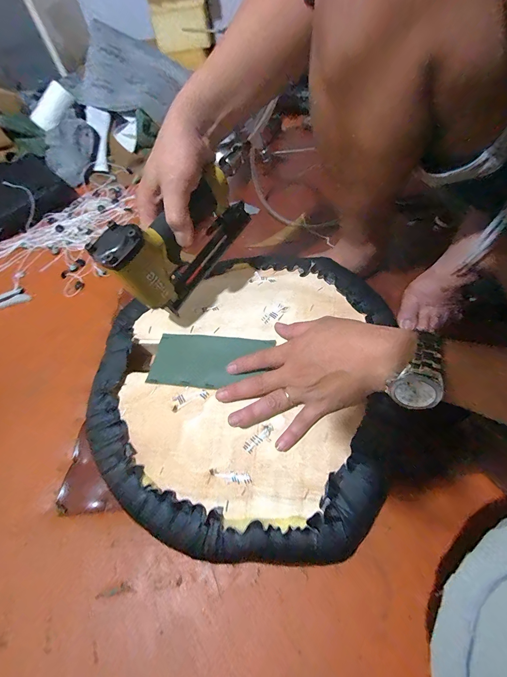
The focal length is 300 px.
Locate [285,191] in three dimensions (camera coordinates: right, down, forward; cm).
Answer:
(7.6, -35.1, 71.3)

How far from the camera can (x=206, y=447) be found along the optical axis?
33.9cm

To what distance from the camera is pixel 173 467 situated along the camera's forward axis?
33.9 centimetres

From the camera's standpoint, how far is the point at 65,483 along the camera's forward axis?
41.8cm

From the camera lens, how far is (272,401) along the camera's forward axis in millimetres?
321

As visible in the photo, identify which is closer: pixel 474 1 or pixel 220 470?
pixel 474 1

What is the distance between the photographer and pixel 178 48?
82.4 cm

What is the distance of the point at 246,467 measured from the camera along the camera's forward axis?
0.33 metres

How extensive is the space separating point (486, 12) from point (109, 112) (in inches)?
36.78

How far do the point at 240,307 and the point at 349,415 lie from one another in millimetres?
199

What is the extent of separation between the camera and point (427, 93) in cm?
26.0

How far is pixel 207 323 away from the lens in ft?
1.33

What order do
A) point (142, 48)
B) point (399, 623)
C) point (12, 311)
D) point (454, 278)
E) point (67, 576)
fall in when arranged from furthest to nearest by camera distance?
point (142, 48) > point (12, 311) > point (454, 278) > point (67, 576) > point (399, 623)

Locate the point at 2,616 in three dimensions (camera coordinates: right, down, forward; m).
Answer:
(-0.292, 0.323, 0.346)

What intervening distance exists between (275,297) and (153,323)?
0.18 m

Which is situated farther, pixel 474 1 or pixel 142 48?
pixel 142 48

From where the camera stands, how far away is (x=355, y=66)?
0.24 meters

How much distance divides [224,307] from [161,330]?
0.09 metres

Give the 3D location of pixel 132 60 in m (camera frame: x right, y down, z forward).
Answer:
(-0.337, -0.773, 0.829)

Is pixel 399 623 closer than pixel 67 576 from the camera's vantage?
Yes

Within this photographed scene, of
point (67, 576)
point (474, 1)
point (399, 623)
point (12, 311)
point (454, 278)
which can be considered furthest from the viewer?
point (12, 311)

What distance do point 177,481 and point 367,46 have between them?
435 mm

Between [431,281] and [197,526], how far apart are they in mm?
490
